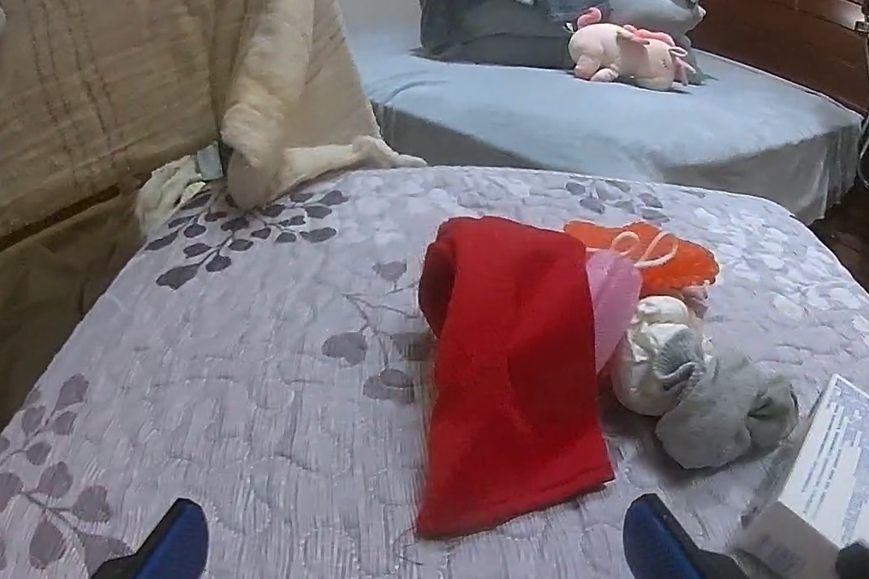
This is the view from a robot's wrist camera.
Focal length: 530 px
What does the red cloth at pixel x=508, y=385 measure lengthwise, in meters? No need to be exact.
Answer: 0.12 meters
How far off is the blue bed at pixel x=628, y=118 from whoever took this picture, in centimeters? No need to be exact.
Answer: 76 centimeters
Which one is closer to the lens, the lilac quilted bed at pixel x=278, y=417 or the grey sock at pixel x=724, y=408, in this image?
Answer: the grey sock
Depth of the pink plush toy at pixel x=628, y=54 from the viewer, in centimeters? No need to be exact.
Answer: 102 centimeters
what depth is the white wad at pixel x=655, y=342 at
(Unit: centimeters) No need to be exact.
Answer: 20 centimeters
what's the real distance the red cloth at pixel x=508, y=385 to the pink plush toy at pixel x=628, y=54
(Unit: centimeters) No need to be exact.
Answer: 120 centimeters
